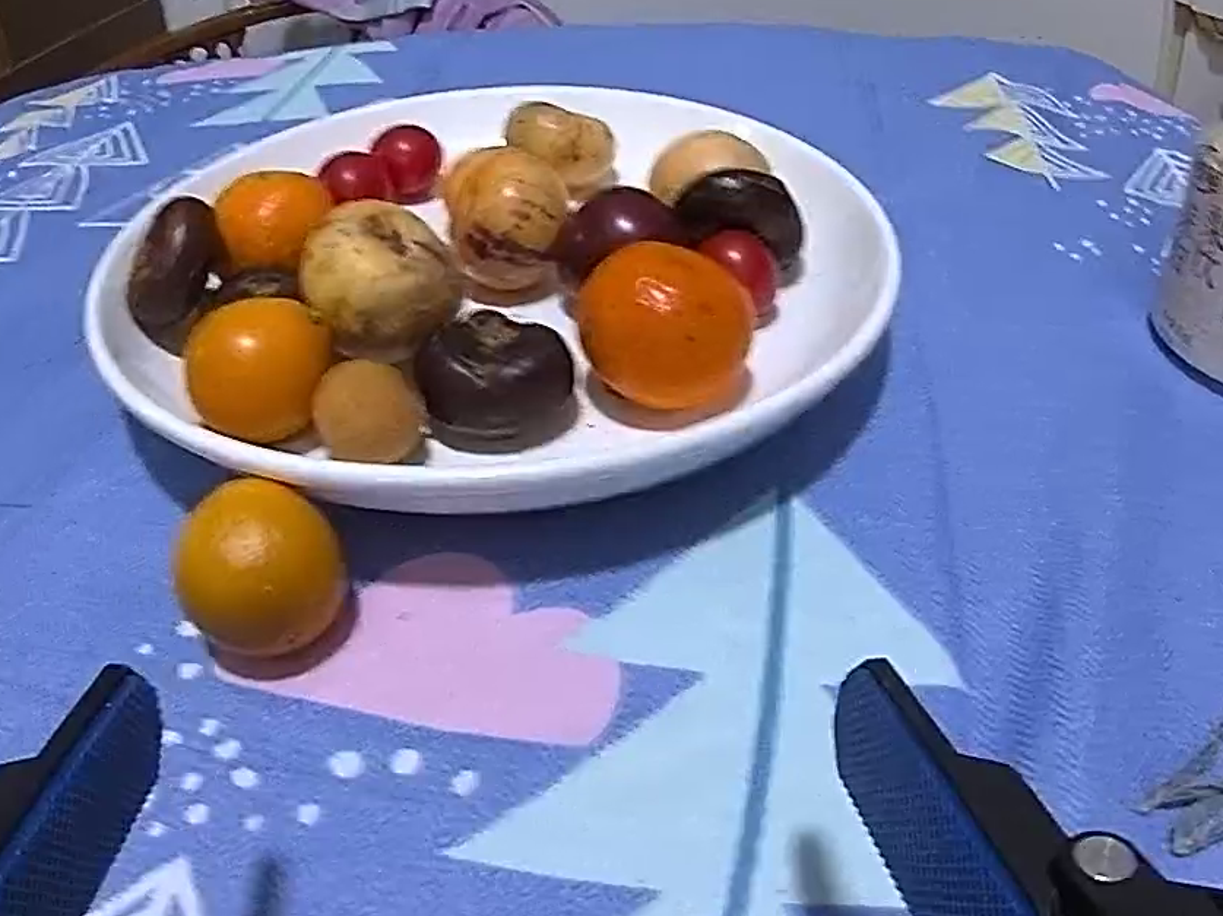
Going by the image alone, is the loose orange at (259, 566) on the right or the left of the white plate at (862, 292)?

Left.

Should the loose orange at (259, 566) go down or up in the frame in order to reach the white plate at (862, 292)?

Up.

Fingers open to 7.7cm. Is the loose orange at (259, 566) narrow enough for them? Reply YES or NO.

YES.

